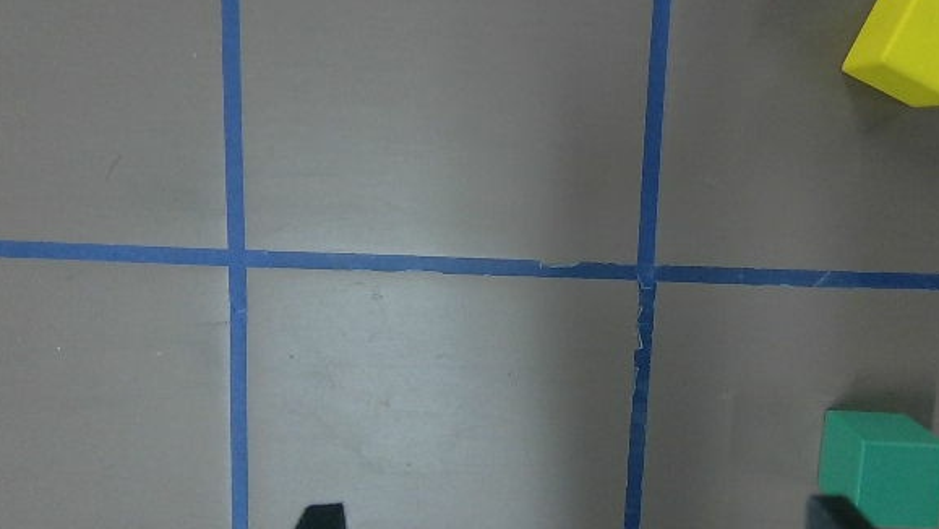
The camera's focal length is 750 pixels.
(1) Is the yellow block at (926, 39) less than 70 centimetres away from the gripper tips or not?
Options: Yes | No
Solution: Yes
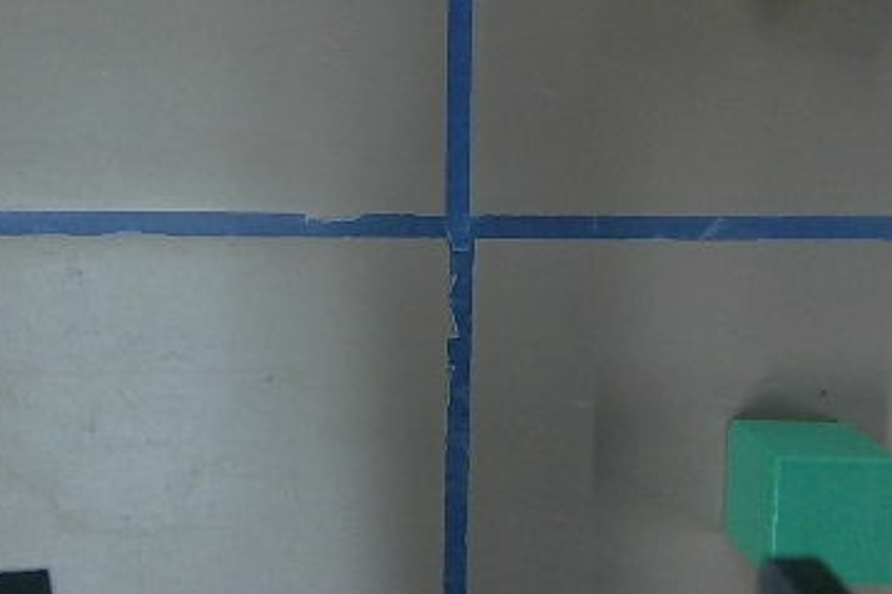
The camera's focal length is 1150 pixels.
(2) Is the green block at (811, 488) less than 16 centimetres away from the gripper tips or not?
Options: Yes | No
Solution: No
